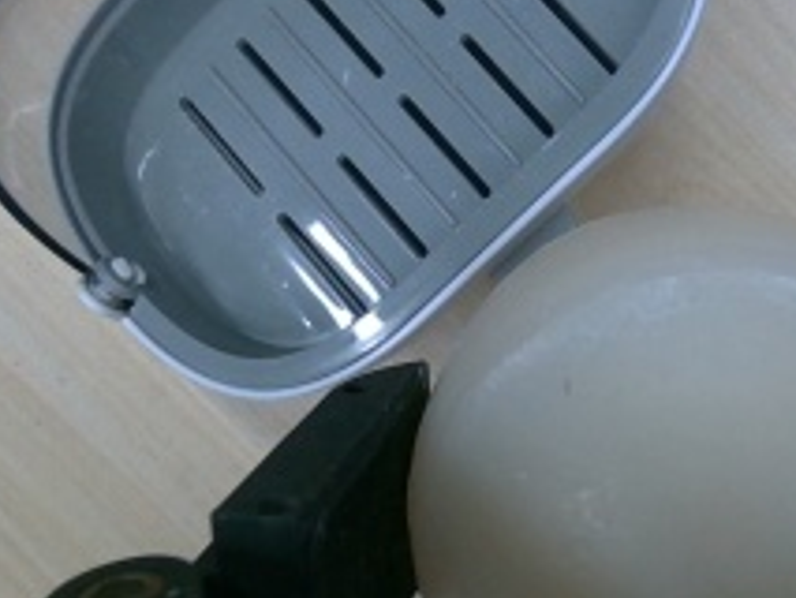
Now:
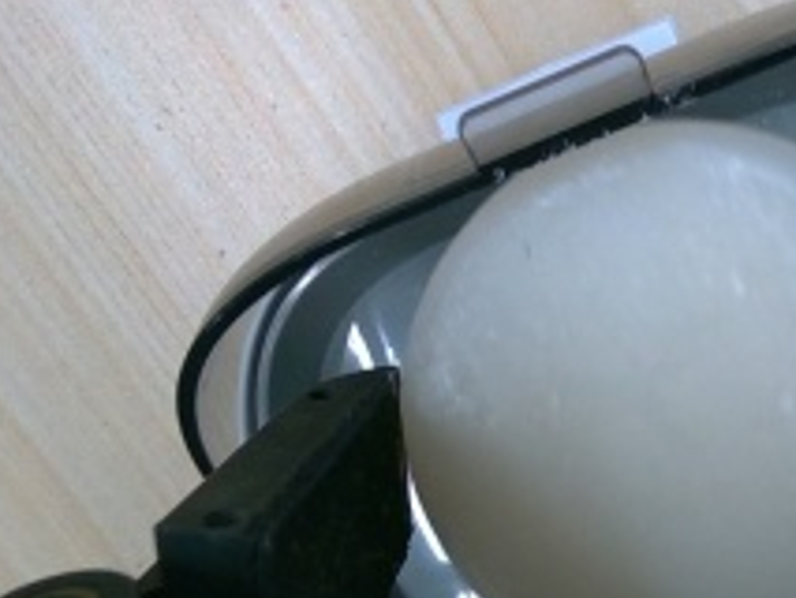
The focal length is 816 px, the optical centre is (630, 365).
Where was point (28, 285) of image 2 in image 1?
out of view
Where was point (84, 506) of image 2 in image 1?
out of view
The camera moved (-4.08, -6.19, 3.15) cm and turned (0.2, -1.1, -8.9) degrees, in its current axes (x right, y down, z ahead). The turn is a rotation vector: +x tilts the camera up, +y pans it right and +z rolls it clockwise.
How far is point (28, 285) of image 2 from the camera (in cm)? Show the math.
Same point in image 1: out of view, so can't triangulate
Estimated depth ≈ 15.6 cm
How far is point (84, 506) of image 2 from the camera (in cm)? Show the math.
Same point in image 1: out of view, so can't triangulate
Estimated depth ≈ 16.4 cm
